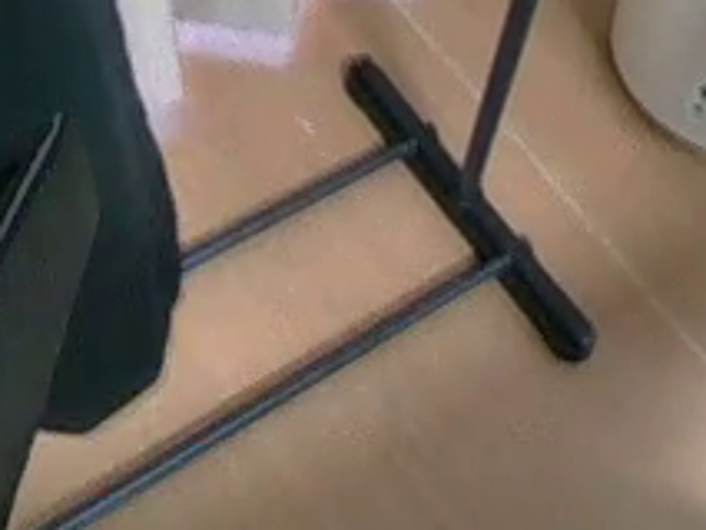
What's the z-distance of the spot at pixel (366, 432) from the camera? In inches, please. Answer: 40.8 inches, roughly.
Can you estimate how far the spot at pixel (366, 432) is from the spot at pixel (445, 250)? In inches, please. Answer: Looks like 8.6 inches.
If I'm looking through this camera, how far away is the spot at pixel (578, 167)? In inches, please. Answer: Roughly 47.7 inches from the viewpoint.
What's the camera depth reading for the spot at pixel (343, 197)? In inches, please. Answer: 46.0 inches from the camera.
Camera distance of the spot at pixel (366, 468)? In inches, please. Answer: That's 40.0 inches.
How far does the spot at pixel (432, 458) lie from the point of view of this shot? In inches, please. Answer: The camera is 40.4 inches from the spot at pixel (432, 458).
